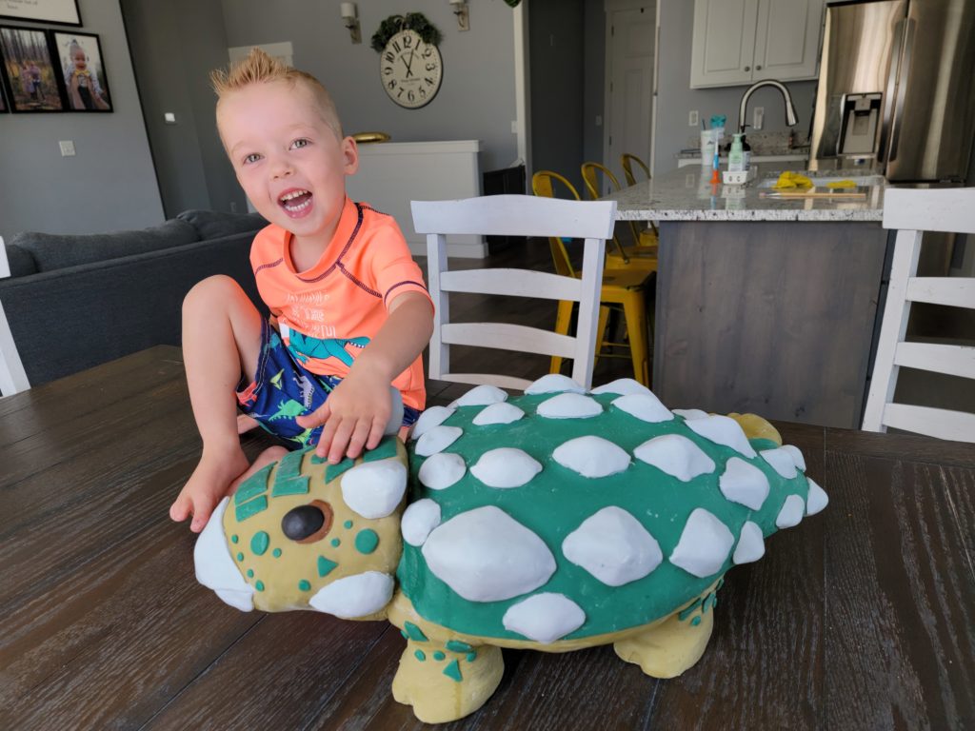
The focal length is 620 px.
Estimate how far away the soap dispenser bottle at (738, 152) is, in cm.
224.8
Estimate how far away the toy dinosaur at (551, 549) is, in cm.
37.8
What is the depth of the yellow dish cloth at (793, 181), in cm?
212.9
